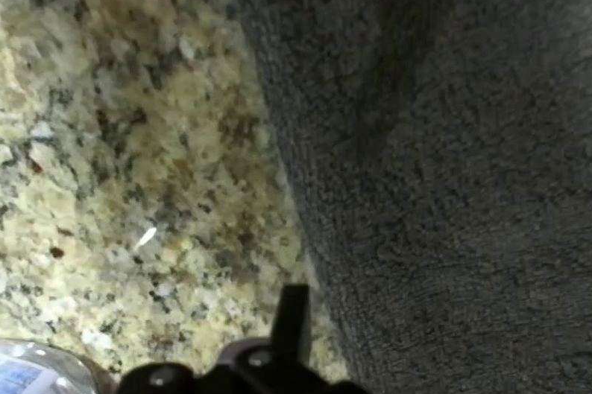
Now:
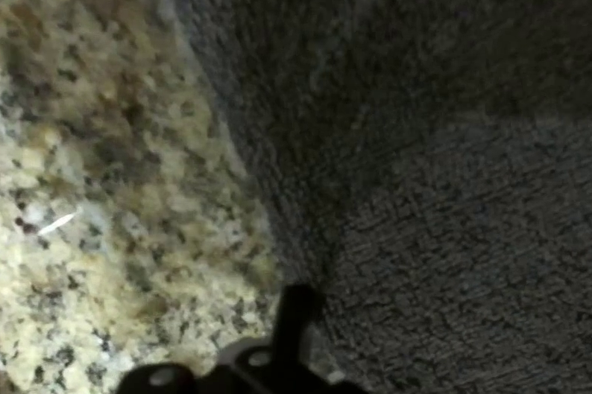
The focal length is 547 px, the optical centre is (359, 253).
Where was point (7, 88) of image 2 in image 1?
[158, 206]
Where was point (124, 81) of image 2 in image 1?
[241, 213]
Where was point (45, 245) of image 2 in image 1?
[165, 308]
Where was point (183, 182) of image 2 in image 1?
[271, 282]
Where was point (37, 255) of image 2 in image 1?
[158, 314]
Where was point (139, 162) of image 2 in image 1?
[242, 265]
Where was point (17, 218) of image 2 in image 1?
[149, 288]
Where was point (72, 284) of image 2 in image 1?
[180, 336]
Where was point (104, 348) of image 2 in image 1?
hidden
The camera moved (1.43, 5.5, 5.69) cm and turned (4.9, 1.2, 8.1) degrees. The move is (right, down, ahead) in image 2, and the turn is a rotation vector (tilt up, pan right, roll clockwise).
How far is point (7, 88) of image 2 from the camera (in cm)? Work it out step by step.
Same point in image 1: (158, 206)
Lens distortion: small
Without the rotation = (158, 206) rotated by (-4.9, -1.2, -8.1) degrees = (144, 282)
Disparity in y = 282 − 88 = 194 px
Pixels from centre = 282 − 253 = 29 px
Depth = (focal length × move down − pixels from centre × move ahead) / disparity = (547 × 5.5 − 29 × 5.69) / 194 = (3008.5 − 165.01) / 194 = 2843.49 / 194 = 14.7 cm
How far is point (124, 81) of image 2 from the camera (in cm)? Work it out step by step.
Same point in image 1: (241, 213)
Lens distortion: small
Without the rotation = (241, 213) rotated by (-4.9, -1.2, -8.1) degrees = (228, 278)
Disparity in y = 278 − 81 = 197 px
Pixels from centre = 278 − 253 = 25 px
Depth = (focal length × move down − pixels from centre × move ahead) / disparity = (547 × 5.5 − 25 × 5.69) / 197 = (3008.5 − 142.25) / 197 = 2866.25 / 197 = 14.5 cm
